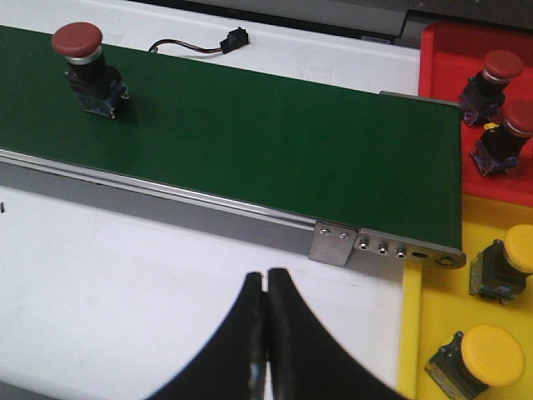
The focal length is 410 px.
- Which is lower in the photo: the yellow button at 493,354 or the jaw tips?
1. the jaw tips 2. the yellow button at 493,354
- 2. the yellow button at 493,354
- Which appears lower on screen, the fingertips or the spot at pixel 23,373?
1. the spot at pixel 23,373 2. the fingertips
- 1. the spot at pixel 23,373
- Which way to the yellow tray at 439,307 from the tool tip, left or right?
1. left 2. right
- 2. right
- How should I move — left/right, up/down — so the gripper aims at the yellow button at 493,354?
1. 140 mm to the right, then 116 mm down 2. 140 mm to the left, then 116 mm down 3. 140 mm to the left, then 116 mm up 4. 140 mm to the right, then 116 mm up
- 1. 140 mm to the right, then 116 mm down
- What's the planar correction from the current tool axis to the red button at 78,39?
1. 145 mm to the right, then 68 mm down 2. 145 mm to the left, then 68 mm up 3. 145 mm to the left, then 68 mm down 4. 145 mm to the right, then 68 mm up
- 2. 145 mm to the left, then 68 mm up
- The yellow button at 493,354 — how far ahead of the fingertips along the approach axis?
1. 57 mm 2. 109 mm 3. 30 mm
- 2. 109 mm
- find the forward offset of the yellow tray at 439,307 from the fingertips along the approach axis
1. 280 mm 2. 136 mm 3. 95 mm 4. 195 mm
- 4. 195 mm
